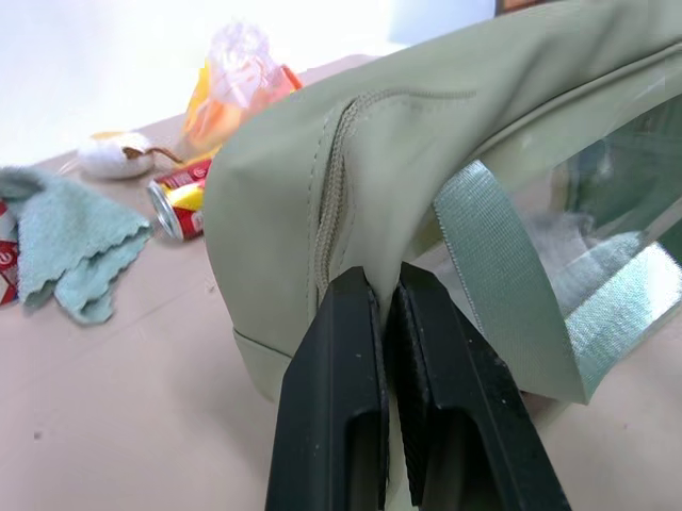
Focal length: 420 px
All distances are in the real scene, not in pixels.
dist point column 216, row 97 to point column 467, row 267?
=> Point column 216, row 97 and point column 467, row 267 are 0.330 meters apart.
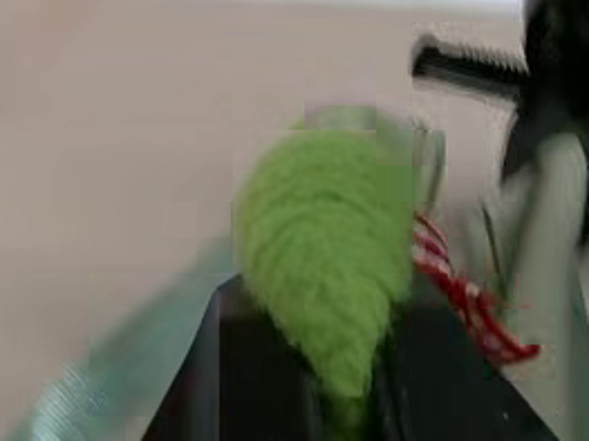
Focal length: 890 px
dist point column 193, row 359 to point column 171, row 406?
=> Point column 193, row 359 and point column 171, row 406 are 0.005 meters apart.
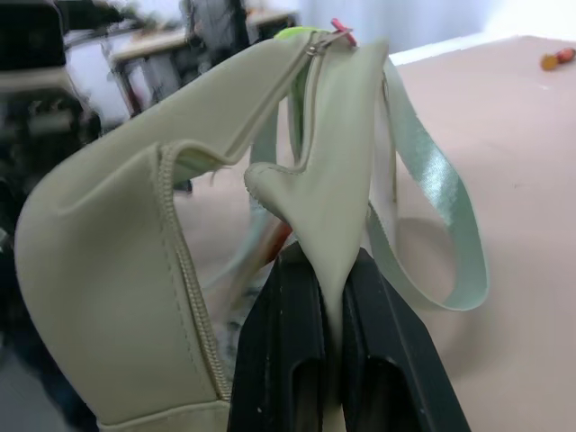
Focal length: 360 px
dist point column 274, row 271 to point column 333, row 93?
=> Point column 274, row 271 and point column 333, row 93 are 0.068 meters apart.
